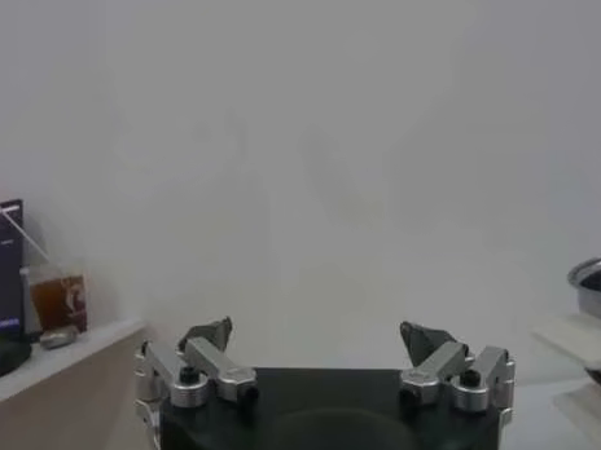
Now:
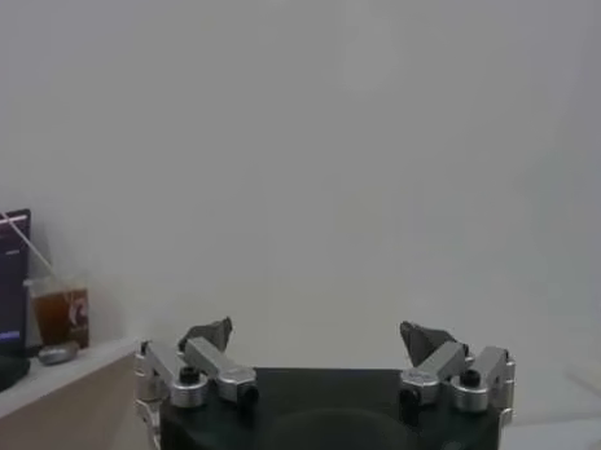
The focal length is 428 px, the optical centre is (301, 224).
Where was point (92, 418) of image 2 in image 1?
[94, 399]
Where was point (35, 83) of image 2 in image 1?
[20, 73]
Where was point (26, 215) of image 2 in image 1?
[18, 205]
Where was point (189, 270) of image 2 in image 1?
[182, 254]
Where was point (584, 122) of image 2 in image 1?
[560, 97]
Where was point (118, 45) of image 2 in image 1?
[101, 33]
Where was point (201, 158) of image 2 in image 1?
[189, 143]
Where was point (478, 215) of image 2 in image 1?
[460, 191]
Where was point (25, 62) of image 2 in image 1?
[8, 52]
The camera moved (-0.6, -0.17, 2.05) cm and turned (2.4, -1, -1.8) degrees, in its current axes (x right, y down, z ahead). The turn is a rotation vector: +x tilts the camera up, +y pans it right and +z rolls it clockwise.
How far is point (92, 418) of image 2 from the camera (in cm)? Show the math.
In image 1: (94, 399)
Lens distortion: small
With the camera's turn undone = (94, 399) rotated by (-2.4, 1, 1.8) degrees = (94, 412)
Shift in y = 412 - 418 = -6 px, too small to triangulate
Depth ~ 75.0 cm
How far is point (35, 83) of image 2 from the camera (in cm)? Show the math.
In image 1: (20, 73)
Lens distortion: small
With the camera's turn undone = (20, 73) rotated by (-2.4, 1, 1.8) degrees = (39, 86)
Shift in x = 39 - 35 = 4 px, too small to triangulate
Depth ~ 77.5 cm
